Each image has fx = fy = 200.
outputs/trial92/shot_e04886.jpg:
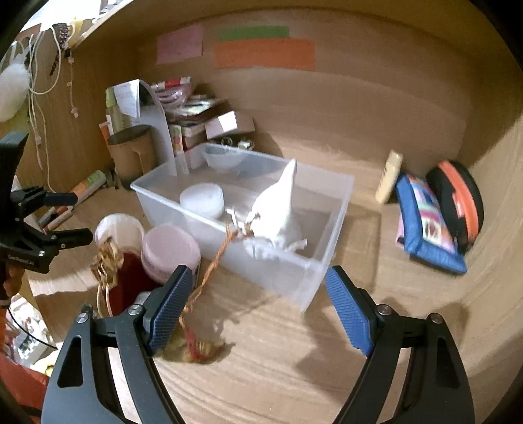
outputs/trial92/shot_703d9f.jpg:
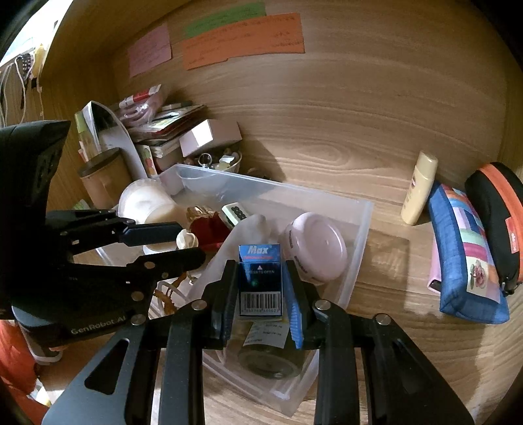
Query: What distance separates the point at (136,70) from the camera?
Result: 30.1 cm
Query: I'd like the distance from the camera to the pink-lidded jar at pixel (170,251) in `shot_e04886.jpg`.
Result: 18.3 cm
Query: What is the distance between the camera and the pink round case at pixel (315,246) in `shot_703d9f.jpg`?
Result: 15.2 cm
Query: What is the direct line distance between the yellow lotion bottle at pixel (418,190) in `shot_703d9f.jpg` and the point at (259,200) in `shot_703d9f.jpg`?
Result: 20.3 cm
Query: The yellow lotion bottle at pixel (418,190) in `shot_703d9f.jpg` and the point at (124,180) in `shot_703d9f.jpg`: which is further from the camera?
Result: the point at (124,180) in `shot_703d9f.jpg`
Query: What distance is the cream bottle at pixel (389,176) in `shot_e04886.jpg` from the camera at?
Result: 29.4 cm
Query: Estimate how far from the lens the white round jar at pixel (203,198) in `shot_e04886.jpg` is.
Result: 27.7 cm
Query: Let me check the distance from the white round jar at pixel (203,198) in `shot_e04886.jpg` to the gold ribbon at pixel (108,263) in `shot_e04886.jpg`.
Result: 16.7 cm
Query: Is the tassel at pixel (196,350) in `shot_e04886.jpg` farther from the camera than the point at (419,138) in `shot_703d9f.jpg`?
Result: no
